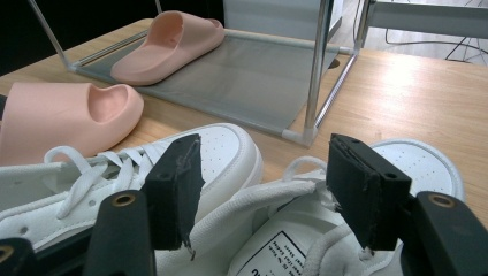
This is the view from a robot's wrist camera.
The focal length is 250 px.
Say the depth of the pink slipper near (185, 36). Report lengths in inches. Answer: 17.2
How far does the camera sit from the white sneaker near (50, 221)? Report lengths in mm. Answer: 131
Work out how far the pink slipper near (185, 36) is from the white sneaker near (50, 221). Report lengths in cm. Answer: 37.8
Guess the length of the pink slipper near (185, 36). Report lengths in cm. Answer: 19.8
